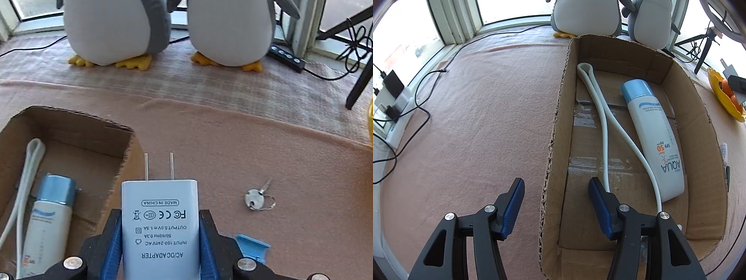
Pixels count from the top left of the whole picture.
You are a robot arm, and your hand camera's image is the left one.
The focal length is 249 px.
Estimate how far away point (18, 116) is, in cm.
26.4
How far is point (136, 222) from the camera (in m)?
0.104
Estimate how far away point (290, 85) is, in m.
0.307
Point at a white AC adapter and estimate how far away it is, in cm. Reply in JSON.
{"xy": [159, 227], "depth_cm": 10.3}
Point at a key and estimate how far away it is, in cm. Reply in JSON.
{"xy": [257, 197], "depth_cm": 23.0}
